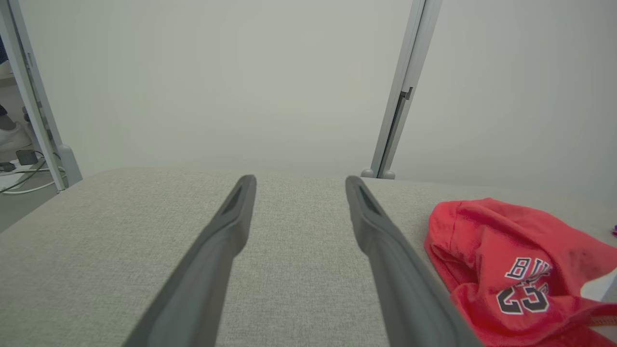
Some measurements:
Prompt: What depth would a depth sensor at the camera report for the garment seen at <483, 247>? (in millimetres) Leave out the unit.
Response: 210

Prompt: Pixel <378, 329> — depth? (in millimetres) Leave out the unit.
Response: 198

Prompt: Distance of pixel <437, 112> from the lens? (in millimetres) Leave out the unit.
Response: 679

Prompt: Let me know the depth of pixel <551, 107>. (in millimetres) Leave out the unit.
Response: 662

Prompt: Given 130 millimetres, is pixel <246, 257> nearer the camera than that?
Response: No.

